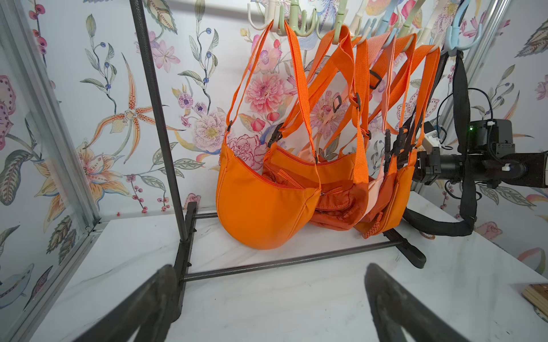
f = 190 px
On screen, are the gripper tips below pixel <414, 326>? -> no
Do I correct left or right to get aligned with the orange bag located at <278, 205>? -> right
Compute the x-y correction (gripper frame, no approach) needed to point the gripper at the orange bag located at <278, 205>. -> 1.5 cm right / 16.6 cm down
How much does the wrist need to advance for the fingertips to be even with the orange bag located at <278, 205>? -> 26.7 cm
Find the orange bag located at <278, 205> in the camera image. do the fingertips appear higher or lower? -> lower
